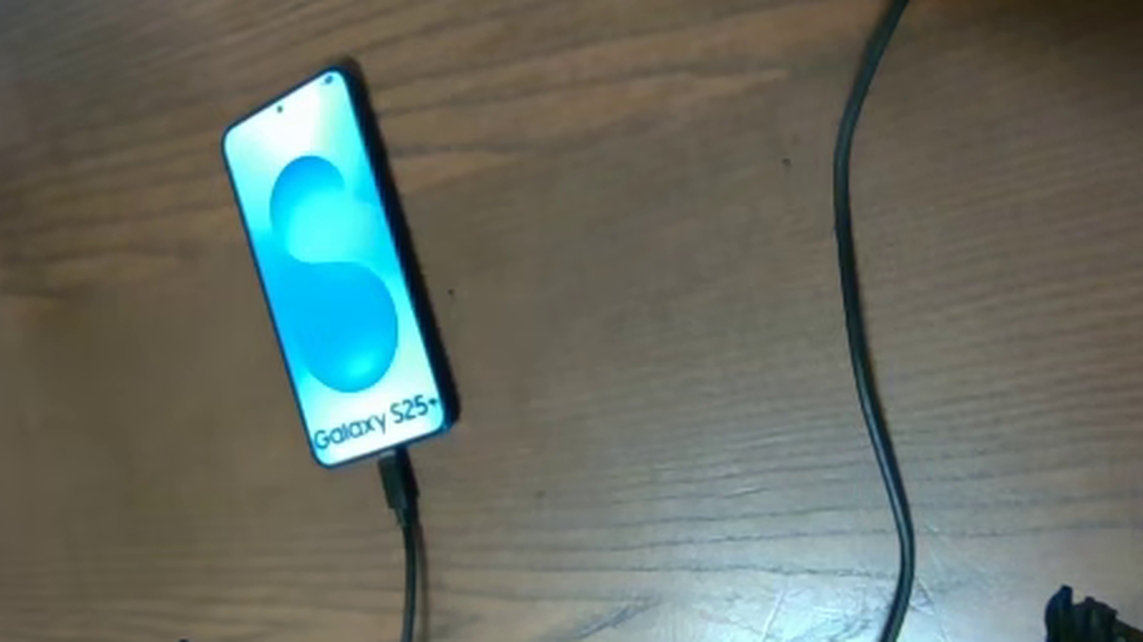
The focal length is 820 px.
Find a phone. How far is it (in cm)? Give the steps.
Location: (305, 157)
Edge pixels: (286, 94), (389, 447)
Span in the image = √((389 − 286)² + (447 − 94)²) = 368 px
Physical span ≈ 15.4 cm
Depth = focal length × physical span / span in the image = 820 × 15.4 / 368 = 34.3 cm
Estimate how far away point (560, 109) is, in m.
0.31
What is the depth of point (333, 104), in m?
0.33
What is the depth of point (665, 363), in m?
0.30
